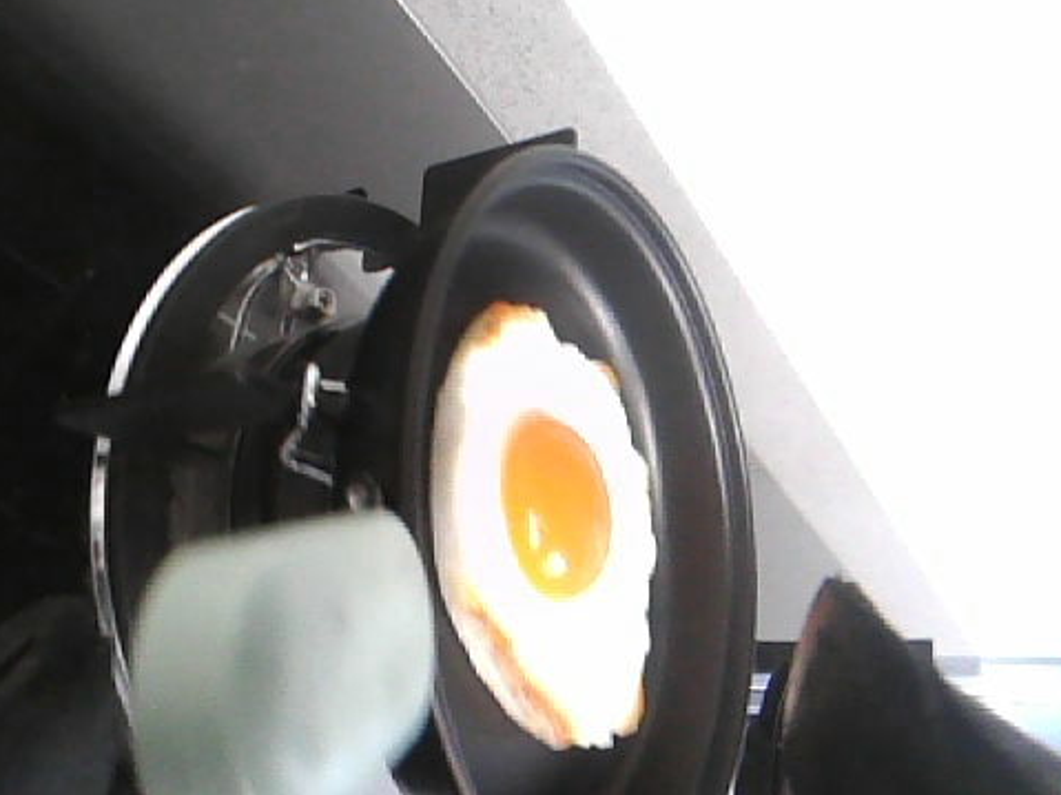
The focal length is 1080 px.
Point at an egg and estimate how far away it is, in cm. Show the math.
Position in the image: (539, 475)
Endpoints: (542, 311), (542, 740)
Apparent size = 740 - 311 = 429 px
Physical size ~ 9.6 cm
Depth = focal length * physical size / apparent size = 1080 * 9.6 / 429 = 24.2 cm
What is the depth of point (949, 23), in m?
0.446
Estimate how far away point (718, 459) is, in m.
0.303
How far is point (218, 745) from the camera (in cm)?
9.3
